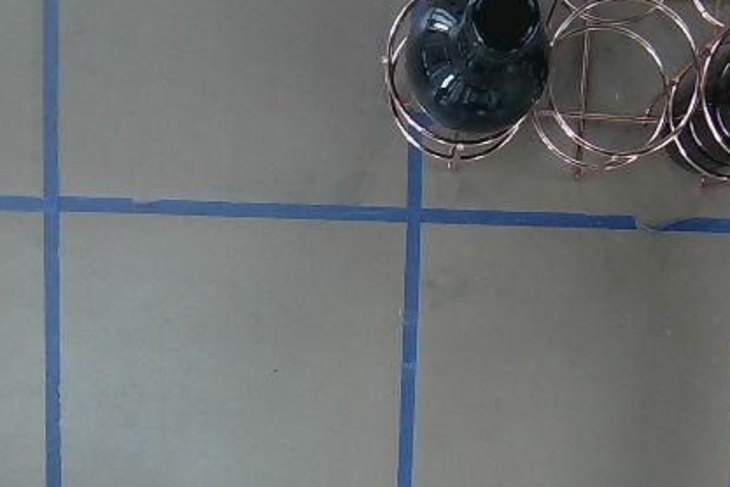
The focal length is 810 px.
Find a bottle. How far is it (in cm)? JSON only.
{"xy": [477, 49], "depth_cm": 30.9}
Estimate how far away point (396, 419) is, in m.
0.566
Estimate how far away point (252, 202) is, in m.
0.547
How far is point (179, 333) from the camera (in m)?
0.555
